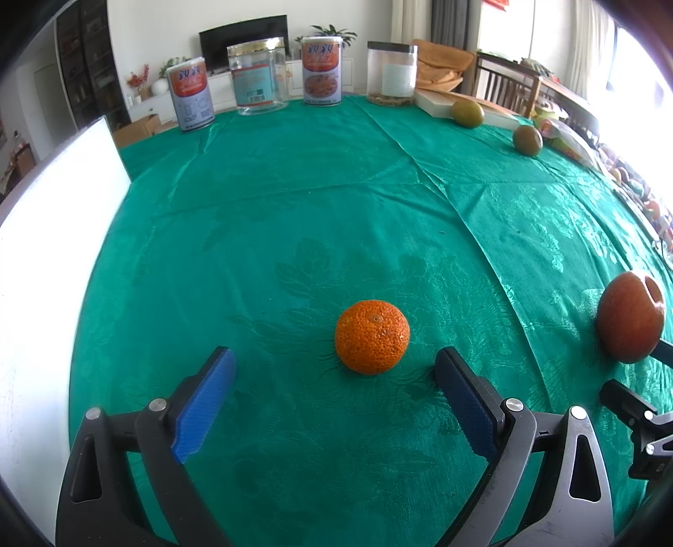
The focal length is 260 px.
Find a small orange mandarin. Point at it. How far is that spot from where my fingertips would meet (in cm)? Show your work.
Where the fingertips would meet: at (332, 346), depth ≈ 13.1 cm
Small orange mandarin: at (372, 331), depth ≈ 10.0 cm
Ahead = object depth − fingertip depth = 10.0 − 13.1 = -3.1 cm
Right of the fingertips ≈ 1.6 cm
Down from the fingertips ≈ -1.4 cm
Straight-line distance = √(ahead² + right² + down²) = √((-3.1)² + 1.6² + (-1.4)²) = 3.8 cm
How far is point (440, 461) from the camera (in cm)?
8.4
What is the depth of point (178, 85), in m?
0.253
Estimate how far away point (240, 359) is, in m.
0.115
